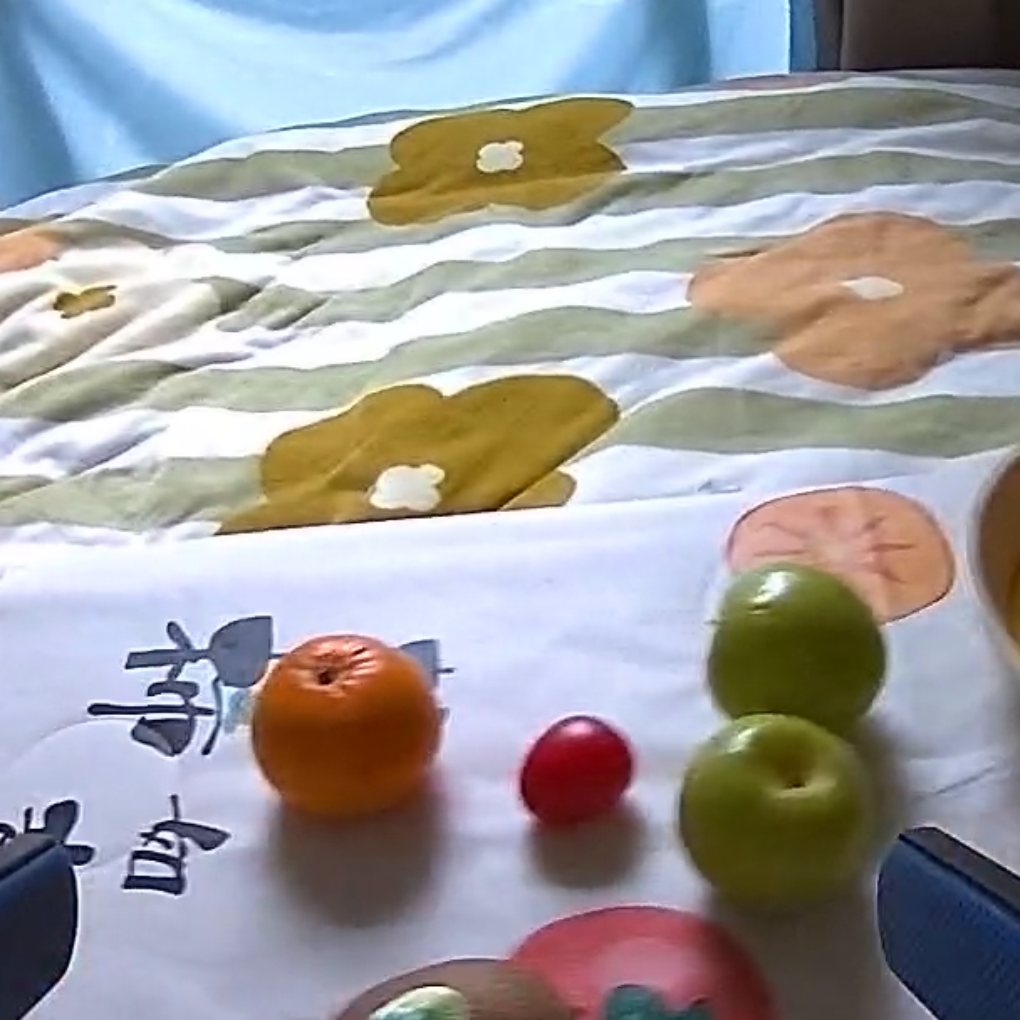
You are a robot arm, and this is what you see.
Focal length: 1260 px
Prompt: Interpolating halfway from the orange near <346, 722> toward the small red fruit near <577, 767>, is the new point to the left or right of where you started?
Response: right

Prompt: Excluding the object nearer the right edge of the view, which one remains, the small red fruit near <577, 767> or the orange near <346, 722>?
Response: the orange

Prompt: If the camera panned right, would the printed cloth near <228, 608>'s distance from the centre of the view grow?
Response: yes

